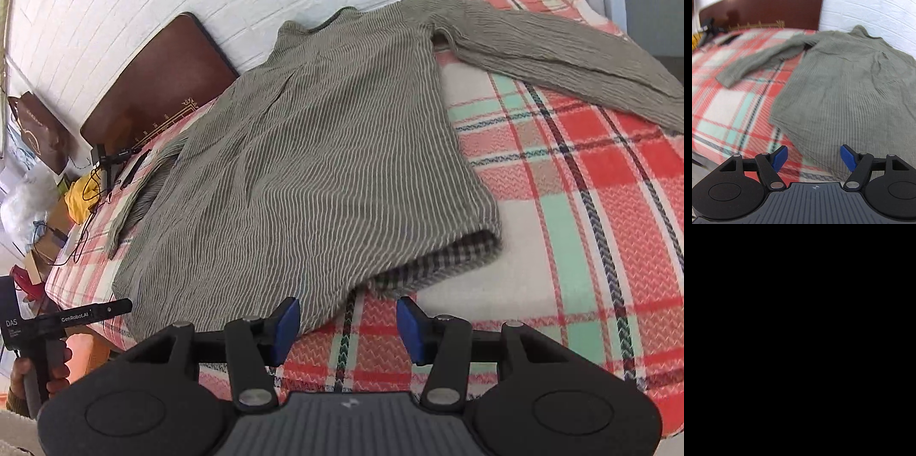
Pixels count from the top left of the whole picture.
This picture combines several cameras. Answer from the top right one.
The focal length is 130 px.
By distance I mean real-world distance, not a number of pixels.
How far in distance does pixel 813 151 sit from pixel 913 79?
0.411 meters

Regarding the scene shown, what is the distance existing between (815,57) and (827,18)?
1.243 ft

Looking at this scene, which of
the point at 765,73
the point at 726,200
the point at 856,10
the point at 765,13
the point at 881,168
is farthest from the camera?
the point at 765,13

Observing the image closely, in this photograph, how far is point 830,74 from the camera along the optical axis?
0.264 meters

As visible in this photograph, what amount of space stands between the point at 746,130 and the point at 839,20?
0.617 metres

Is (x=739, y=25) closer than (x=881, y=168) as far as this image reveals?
No

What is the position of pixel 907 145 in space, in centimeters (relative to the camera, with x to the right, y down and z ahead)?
(18.0, 5.7, 16.6)

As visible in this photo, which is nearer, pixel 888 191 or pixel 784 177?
pixel 888 191

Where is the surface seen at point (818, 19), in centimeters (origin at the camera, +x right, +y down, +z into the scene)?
(5.7, -44.8, 49.7)

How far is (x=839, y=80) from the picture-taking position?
25.4cm

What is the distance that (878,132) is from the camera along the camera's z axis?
17.9cm

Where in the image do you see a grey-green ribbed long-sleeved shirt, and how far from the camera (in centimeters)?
[852, 86], 24.2 centimeters

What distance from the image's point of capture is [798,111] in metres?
0.206

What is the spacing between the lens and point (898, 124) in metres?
0.193

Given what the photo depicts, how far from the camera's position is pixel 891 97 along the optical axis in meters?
0.227

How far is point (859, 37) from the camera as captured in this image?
0.466 m

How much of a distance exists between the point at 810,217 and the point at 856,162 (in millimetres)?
65

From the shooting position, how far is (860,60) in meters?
0.336
